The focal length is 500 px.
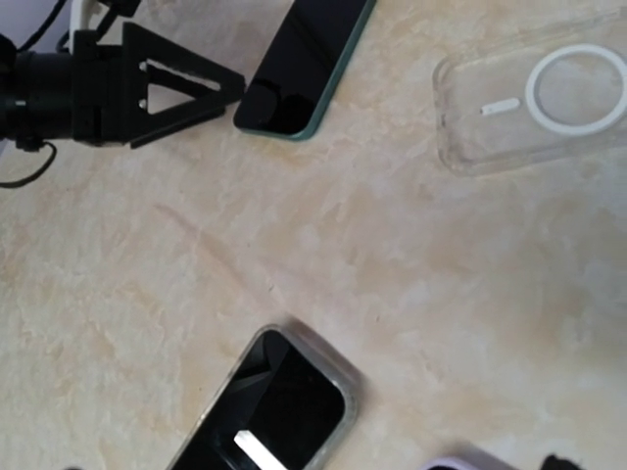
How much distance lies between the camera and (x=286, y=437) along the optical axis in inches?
9.67

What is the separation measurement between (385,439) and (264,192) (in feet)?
0.567

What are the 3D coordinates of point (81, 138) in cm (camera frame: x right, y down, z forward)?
(-12.5, -5.3, 25.9)

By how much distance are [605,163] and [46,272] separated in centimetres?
47.0

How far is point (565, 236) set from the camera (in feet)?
0.702

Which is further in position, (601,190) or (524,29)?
(524,29)

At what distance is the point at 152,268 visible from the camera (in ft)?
1.193

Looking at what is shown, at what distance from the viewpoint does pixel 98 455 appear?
332 millimetres

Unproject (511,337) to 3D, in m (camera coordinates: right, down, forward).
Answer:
(0.091, 0.046, 0.213)

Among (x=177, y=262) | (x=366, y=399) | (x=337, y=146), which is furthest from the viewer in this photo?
(x=177, y=262)

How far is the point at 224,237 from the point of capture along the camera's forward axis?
33.2 cm

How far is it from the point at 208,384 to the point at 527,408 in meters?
0.187

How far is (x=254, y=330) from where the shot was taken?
11.54 inches

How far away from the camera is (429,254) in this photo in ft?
0.816

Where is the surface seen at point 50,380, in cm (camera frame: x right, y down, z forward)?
(-22.4, 12.6, 39.6)

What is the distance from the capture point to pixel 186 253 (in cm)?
34.9

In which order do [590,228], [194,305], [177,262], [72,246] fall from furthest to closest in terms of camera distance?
[72,246], [177,262], [194,305], [590,228]

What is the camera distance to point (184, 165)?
384 mm

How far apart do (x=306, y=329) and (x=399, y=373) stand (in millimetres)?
61

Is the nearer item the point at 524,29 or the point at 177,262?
the point at 524,29

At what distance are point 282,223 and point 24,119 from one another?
6.71 inches

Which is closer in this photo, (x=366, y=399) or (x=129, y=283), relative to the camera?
(x=366, y=399)

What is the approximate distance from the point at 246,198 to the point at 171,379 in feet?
0.428
